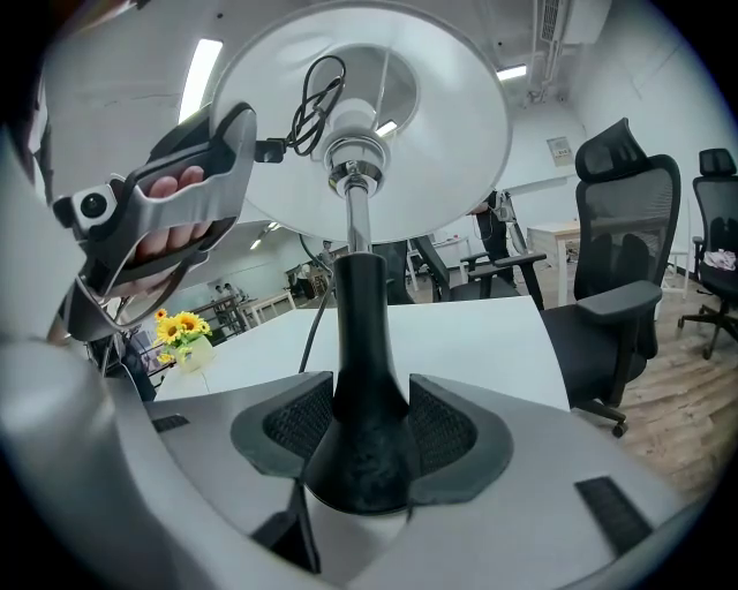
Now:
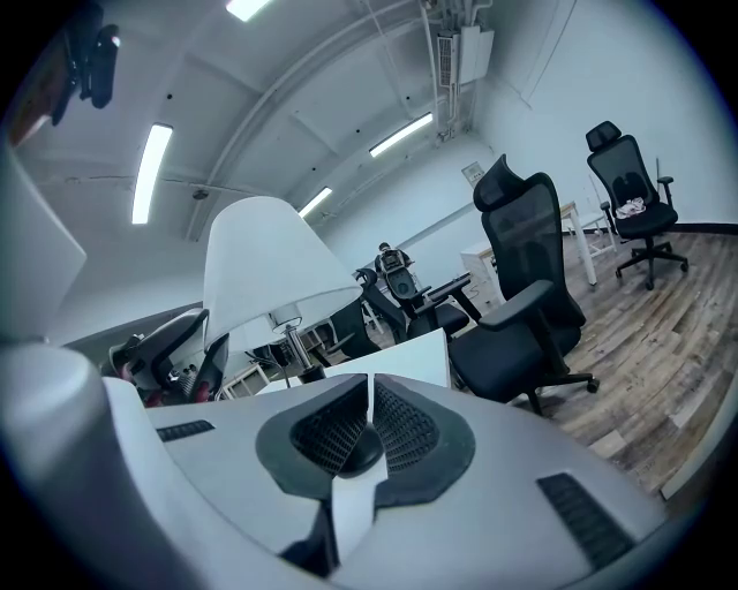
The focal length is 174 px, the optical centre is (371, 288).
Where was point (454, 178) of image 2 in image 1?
[538, 147]
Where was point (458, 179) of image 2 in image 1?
[541, 149]
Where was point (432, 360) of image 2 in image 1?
[523, 338]
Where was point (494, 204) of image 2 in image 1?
[598, 175]
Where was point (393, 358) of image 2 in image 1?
[453, 319]
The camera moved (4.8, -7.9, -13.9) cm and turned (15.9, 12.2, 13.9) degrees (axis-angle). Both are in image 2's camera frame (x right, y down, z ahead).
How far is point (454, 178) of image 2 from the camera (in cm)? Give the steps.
Match in image 1: (538, 147)
Lens distortion: too large to triangulate
Depth ~ 325.9 cm
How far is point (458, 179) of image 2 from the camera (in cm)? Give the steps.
Match in image 1: (541, 149)
Lens distortion: too large to triangulate
Depth ~ 323.9 cm
